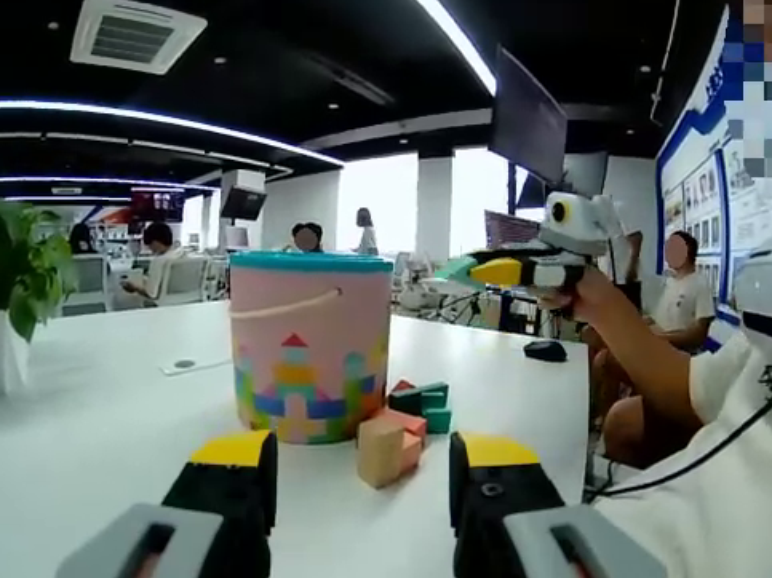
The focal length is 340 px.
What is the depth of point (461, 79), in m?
3.101
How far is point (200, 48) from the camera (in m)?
2.360
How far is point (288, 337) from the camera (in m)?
0.324
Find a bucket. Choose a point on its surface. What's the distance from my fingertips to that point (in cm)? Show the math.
Where the fingertips would meet: at (348, 418), depth: about 12.4 cm
Bucket: at (309, 315), depth: about 32.0 cm
Ahead = object depth - fingertip depth = 32.0 - 12.4 = 19.6 cm
Right of the fingertips: about -4.1 cm
Down from the fingertips: about -2.5 cm
Total distance = sqrt(ahead^2 + right^2 + down^2) = sqrt(19.6^2 + (-4.1)^2 + (-2.5)^2) = 20.2 cm
